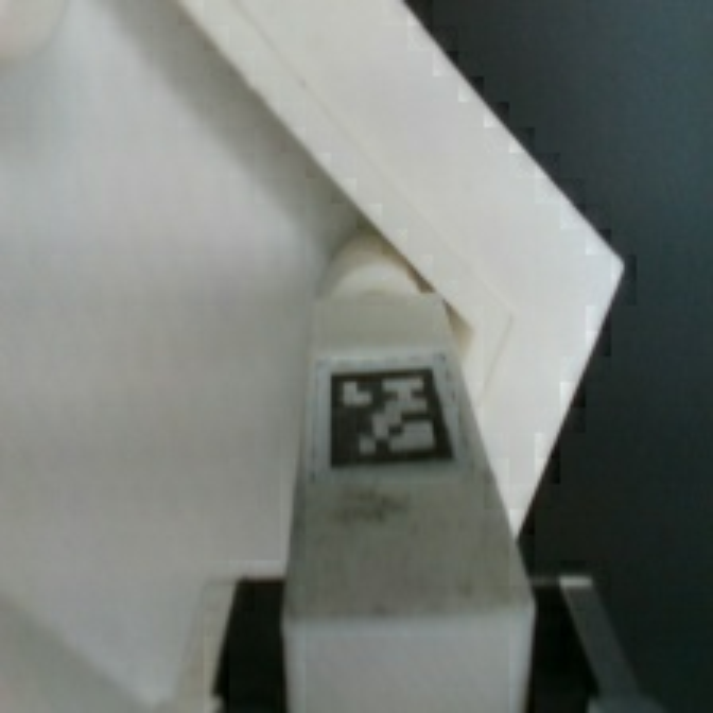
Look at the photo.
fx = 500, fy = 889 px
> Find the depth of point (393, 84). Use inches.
4.7in
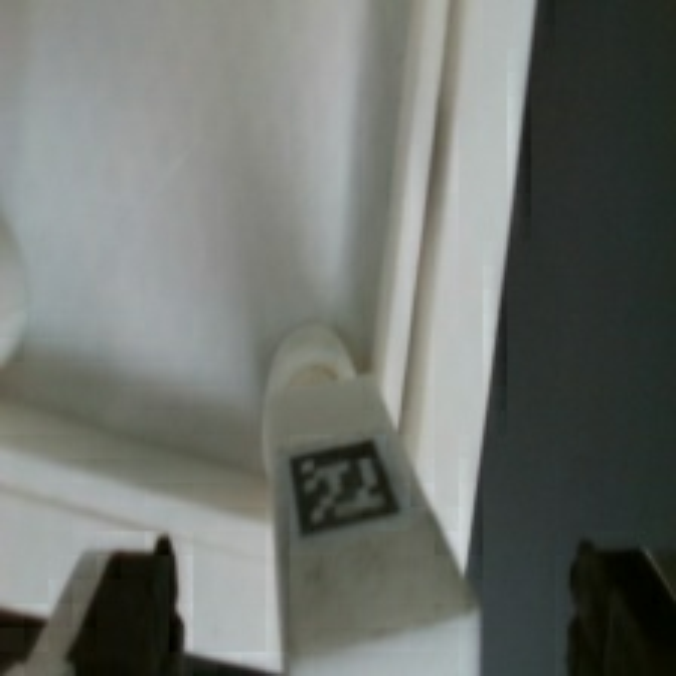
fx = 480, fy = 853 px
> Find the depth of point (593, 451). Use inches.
7.4in
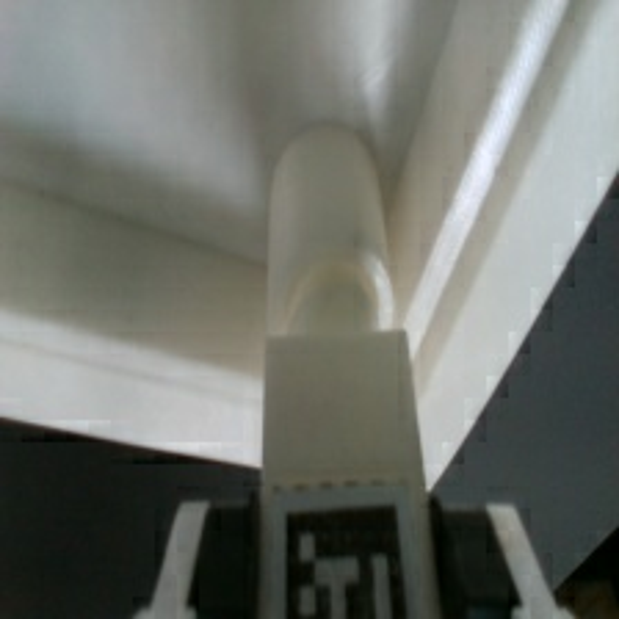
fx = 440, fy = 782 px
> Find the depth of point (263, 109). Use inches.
4.6in
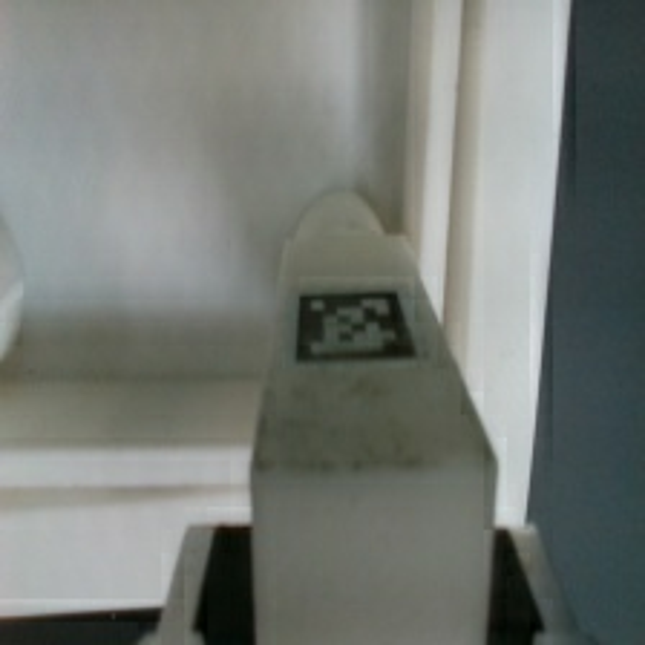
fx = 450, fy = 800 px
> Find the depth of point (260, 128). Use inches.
5.3in
